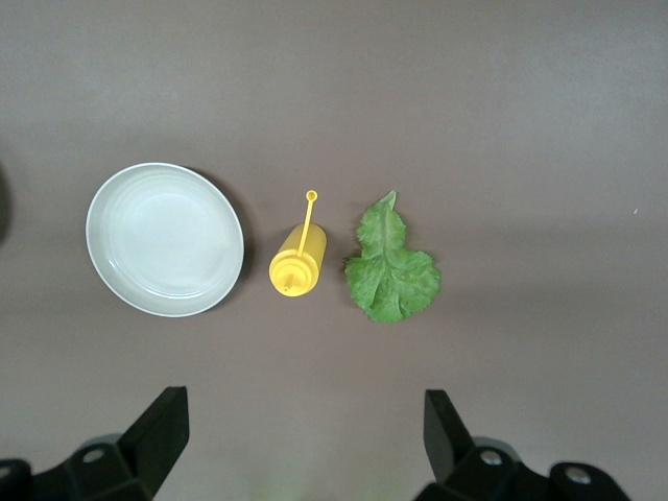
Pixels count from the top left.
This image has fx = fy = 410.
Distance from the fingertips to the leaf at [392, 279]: 14.5 in.
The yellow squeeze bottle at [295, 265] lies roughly 8.6 in from the fingertips.
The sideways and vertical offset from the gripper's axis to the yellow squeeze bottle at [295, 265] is 1.0 in to the left and 0.9 in up.
